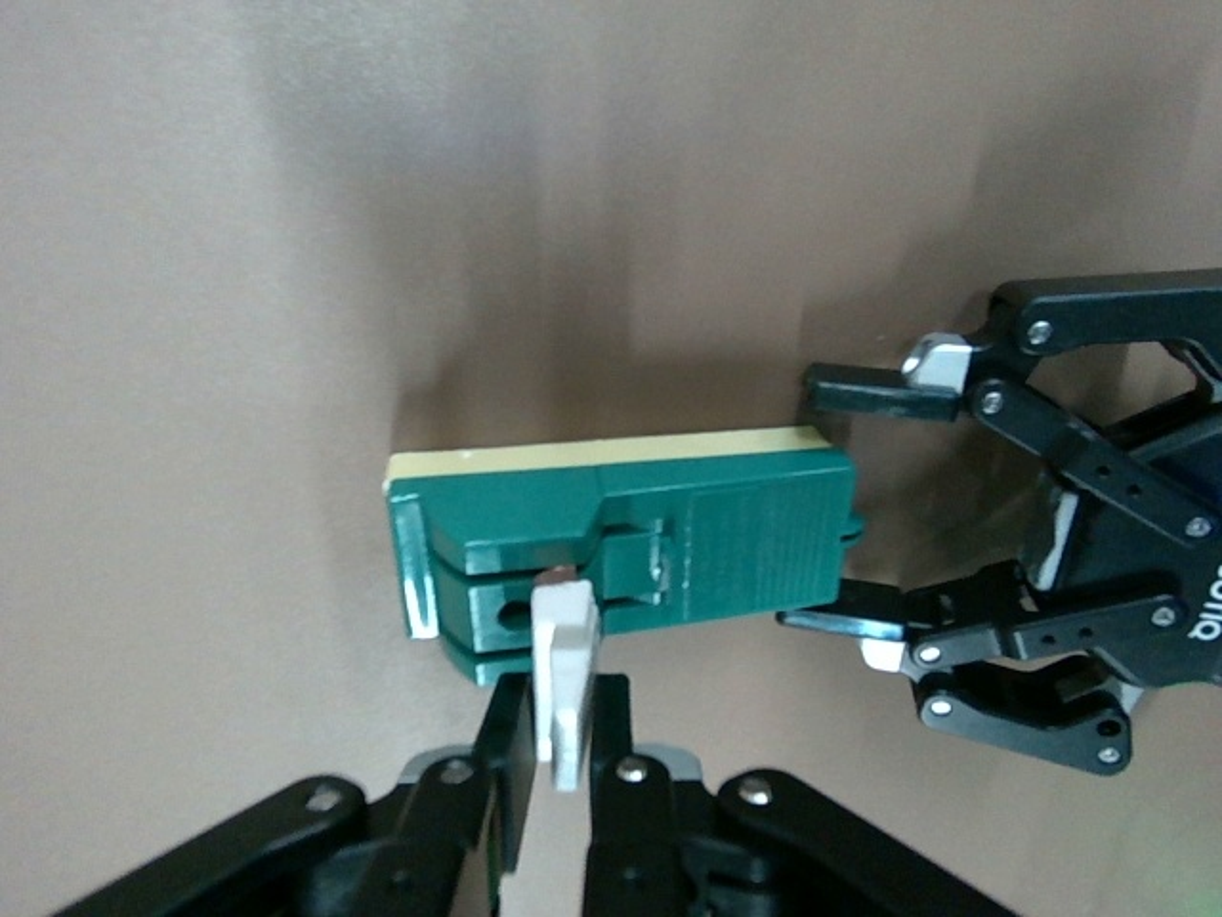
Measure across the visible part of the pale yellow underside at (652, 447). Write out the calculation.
Physical size ≈ 11.7 cm
Edge pixels: (387, 467), (820, 436)
Size in the image = √((820 − 387)² + (467 − 436)²) = 434 px
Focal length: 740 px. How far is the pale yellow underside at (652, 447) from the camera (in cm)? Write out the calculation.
Distance = focal length × physical size ÷ size in the image = 740 × 11.7 ÷ 434 = 19.9 cm
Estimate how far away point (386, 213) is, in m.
0.172
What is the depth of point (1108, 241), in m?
0.209
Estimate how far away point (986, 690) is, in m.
0.218
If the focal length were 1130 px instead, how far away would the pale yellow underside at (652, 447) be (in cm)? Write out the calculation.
Distance = focal length × physical size ÷ size in the image = 1130 × 11.7 ÷ 434 = 30.5 cm
